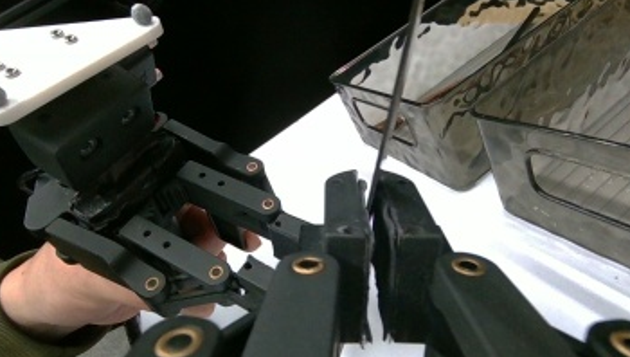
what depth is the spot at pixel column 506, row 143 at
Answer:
The camera is 19.9 centimeters from the spot at pixel column 506, row 143.
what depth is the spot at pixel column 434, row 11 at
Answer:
The camera is 39.0 centimeters from the spot at pixel column 434, row 11.
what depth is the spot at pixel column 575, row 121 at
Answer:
The camera is 26.8 centimeters from the spot at pixel column 575, row 121.
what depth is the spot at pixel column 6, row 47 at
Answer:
The camera is 12.8 centimeters from the spot at pixel column 6, row 47.
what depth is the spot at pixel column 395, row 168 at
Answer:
The camera is 34.1 centimeters from the spot at pixel column 395, row 168.
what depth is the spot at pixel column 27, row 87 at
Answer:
The camera is 11.4 centimeters from the spot at pixel column 27, row 87.
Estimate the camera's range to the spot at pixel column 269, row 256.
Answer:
Close to 33.2 centimeters.
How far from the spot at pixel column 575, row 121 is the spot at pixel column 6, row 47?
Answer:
I'd say 31.5 centimeters.
